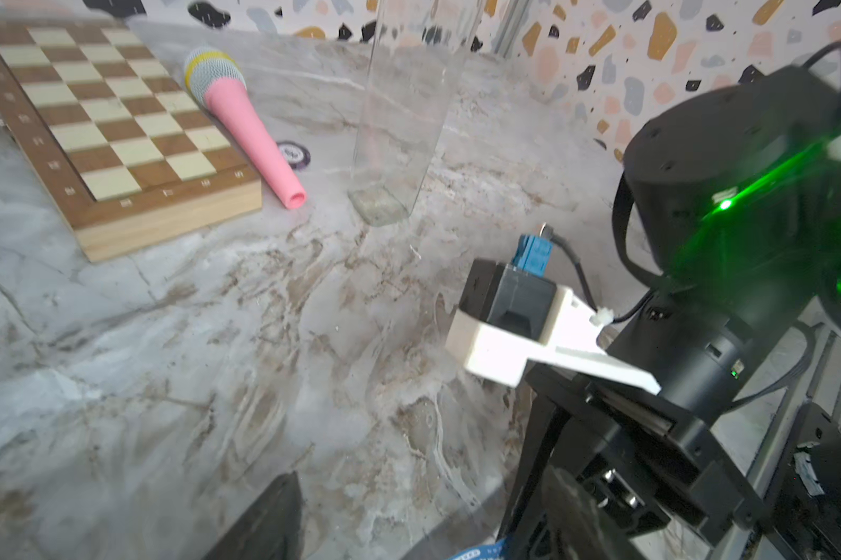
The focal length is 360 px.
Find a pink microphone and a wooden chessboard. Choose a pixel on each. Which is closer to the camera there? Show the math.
Pink microphone: pixel (216, 83), depth ≈ 32.1 cm
Wooden chessboard: pixel (142, 172), depth ≈ 25.3 cm
Compare the depths: 25.3 < 32.1
Closer to the camera: wooden chessboard
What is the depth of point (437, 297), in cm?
31.6
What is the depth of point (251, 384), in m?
0.227
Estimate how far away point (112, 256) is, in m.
0.241
